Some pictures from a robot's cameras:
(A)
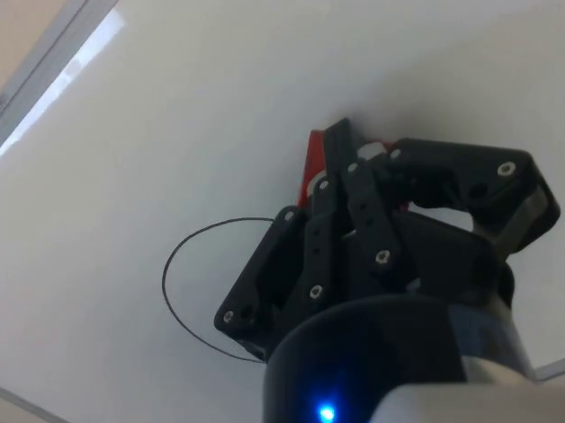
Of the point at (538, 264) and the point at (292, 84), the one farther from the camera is the point at (538, 264).
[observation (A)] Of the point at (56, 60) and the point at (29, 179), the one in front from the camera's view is the point at (56, 60).
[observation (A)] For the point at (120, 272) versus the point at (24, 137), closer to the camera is the point at (24, 137).
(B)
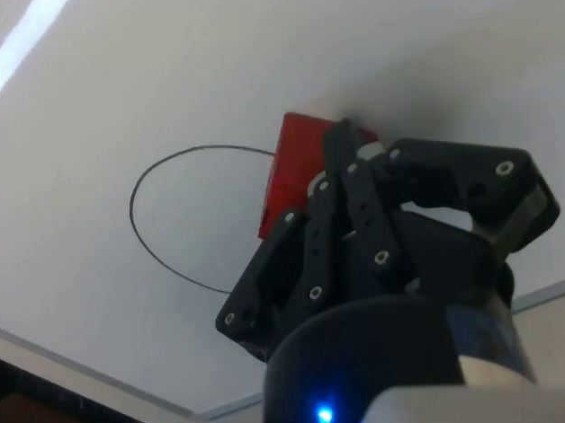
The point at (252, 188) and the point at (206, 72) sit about 0.08 meters from each other.
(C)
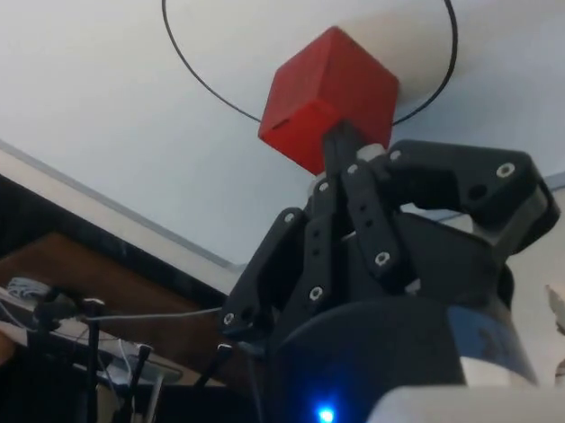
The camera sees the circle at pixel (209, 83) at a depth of 0.34 meters.
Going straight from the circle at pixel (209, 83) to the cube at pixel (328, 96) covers 0.11 meters.
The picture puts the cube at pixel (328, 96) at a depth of 0.26 meters.
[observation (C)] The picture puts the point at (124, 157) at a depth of 0.44 meters.
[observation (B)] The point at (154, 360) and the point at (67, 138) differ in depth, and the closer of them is the point at (67, 138).
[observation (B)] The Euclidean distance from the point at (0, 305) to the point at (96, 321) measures 0.08 meters.
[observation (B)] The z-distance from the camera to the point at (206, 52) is 0.27 meters.
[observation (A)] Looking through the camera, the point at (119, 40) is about 0.27 meters away.
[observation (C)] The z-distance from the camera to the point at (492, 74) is 0.29 meters.
